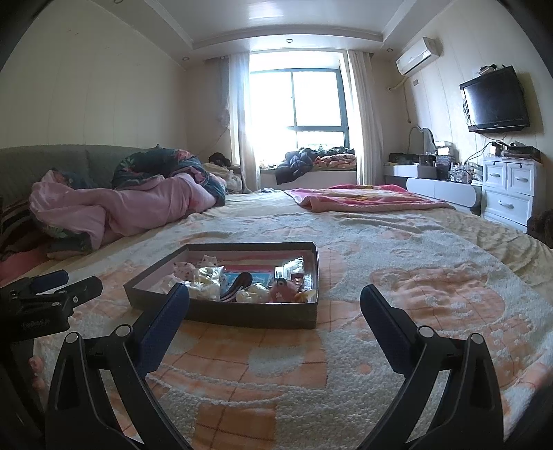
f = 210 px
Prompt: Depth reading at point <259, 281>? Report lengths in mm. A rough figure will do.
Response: about 361 millimeters

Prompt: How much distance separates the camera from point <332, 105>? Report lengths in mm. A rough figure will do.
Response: about 3192 millimeters

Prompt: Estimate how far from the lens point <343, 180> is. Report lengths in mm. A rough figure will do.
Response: about 2863 millimeters

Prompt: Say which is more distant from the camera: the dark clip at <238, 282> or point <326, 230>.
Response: point <326, 230>

